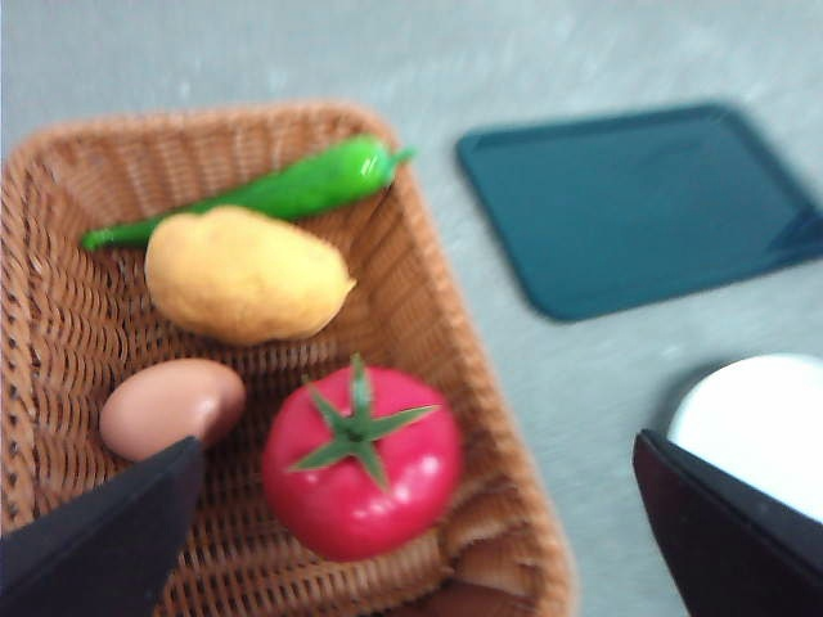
(1) Does the basket at column 81, row 321 appear somewhere other than left of the photo's centre?
Solution: no
(2) If this image were a map with north pointing down, which of the tomato at column 361, row 455 or the green pepper at column 355, row 167 would lie further north?
Solution: the tomato
(3) Suppose the photo is turned upside down. Does the green pepper at column 355, row 167 end up nearer the bottom than the tomato at column 361, row 455?
Solution: yes
